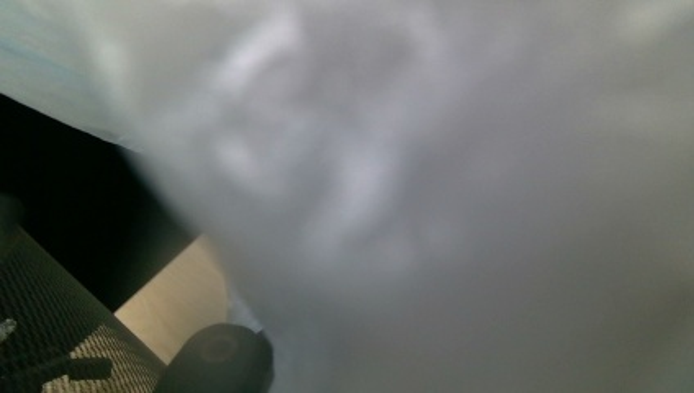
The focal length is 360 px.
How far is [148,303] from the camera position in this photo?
0.522 m

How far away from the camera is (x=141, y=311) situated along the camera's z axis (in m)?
0.514
